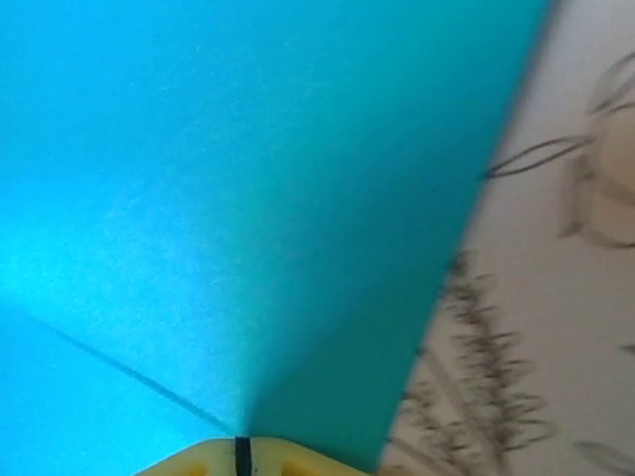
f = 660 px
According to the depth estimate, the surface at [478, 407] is 3.0 inches from the camera.
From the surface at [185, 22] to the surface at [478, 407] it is 2.2 inches.
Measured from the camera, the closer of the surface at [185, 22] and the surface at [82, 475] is the surface at [185, 22].
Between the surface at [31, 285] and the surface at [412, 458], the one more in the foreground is the surface at [412, 458].
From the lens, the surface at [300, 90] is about 2.9 inches away.
